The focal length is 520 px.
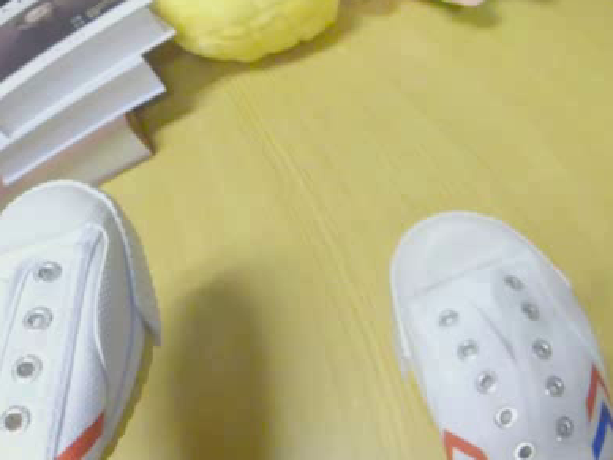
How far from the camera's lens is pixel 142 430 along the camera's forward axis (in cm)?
27.3

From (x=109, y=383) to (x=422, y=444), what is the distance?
0.591 ft

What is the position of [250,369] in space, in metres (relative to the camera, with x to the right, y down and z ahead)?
(-0.029, 0.090, 0.287)

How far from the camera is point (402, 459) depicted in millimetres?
238

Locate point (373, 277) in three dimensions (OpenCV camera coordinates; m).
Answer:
(0.041, 0.030, 0.307)

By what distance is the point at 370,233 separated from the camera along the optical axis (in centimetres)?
32.6

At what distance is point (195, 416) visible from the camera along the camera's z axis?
10.80 inches

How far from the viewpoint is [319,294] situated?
0.307 meters

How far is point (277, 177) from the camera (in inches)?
14.50

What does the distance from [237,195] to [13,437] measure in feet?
0.915

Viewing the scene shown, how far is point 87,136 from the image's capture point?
38.8 cm

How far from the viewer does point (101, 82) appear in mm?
367

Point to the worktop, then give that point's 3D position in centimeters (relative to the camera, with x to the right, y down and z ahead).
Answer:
(299, 187), at (-0.4, -3.3, 35.9)

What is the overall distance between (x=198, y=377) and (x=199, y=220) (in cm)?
12.9

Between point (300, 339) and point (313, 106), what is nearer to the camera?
point (300, 339)

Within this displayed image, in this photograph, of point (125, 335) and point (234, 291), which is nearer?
point (125, 335)

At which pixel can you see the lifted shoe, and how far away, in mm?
[29,362], 119 mm

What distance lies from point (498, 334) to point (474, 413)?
0.038 meters

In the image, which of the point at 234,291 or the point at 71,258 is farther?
the point at 234,291
